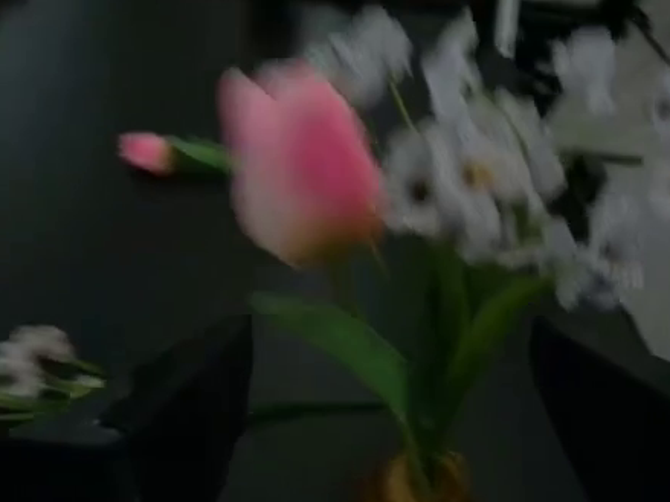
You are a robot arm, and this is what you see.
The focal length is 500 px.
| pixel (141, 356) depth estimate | 40 cm. |
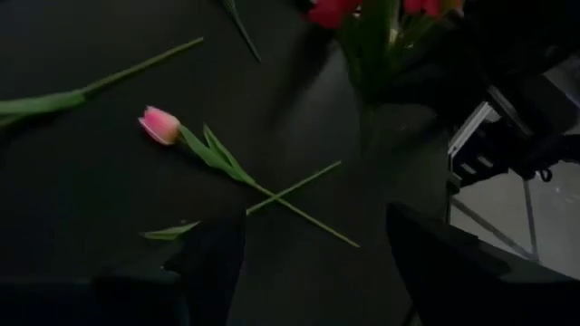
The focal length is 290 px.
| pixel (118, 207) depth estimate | 31 cm. |
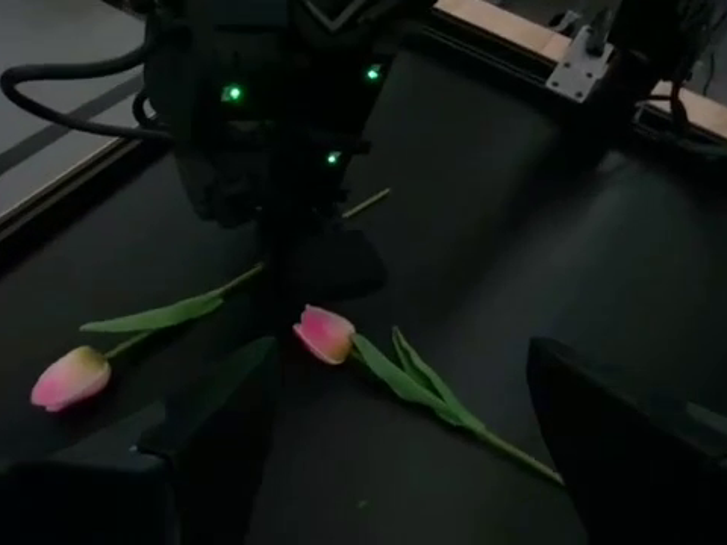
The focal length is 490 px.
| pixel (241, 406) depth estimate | 8 cm. |
